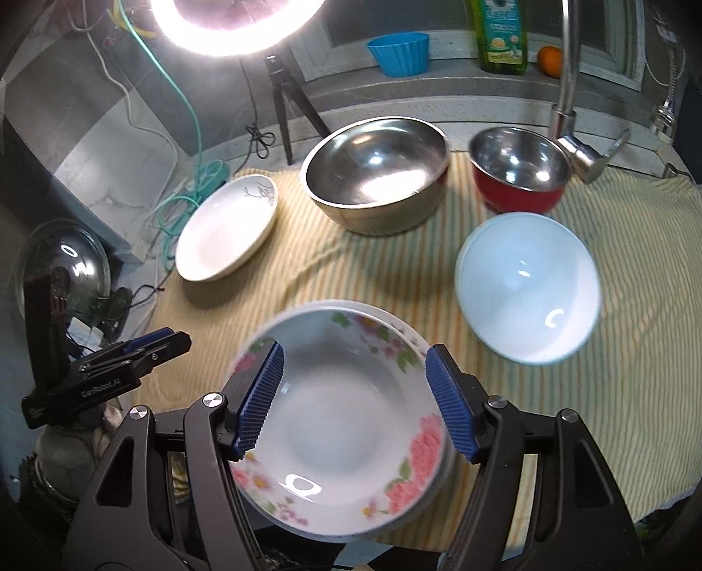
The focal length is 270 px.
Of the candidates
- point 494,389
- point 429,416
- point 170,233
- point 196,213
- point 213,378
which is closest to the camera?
point 429,416

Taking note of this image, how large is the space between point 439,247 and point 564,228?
11.9 cm

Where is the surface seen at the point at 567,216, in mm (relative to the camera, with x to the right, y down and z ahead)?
(228, -65, 215)

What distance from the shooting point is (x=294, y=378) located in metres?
0.22

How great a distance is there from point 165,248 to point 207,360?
34.2 centimetres

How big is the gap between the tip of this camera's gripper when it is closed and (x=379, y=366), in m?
0.07

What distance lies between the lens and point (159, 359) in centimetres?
16.6

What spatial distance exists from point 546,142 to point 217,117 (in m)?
0.61

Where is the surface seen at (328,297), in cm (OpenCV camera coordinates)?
(-2.3, 1.9, 25.9)

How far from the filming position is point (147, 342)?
190mm

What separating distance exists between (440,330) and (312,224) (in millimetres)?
188

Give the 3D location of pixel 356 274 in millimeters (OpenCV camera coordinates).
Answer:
(3, -4, 260)

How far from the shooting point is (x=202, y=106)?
0.44 metres

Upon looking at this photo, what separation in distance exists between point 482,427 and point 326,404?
16.4 centimetres

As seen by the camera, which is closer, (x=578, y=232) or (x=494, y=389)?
(x=494, y=389)

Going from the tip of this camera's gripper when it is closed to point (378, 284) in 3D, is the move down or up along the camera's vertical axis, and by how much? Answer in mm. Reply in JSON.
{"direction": "up", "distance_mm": 31}

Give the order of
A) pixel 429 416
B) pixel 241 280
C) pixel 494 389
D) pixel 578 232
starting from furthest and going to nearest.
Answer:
pixel 241 280 → pixel 578 232 → pixel 494 389 → pixel 429 416

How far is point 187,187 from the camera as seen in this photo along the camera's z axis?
0.47m

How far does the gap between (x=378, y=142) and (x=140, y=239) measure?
556 mm

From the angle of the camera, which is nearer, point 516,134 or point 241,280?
point 516,134

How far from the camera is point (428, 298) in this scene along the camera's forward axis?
0.742ft

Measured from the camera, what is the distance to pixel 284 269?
28.8cm

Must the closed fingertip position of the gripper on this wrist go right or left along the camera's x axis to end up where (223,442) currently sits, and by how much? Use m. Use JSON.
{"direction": "left", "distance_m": 0.036}

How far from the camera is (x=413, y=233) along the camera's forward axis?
0.26 metres

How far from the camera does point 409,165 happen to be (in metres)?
0.26

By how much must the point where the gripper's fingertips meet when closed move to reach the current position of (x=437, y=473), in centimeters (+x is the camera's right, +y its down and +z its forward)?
(5.1, 8.4, 0.0)

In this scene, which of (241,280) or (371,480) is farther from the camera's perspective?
(241,280)
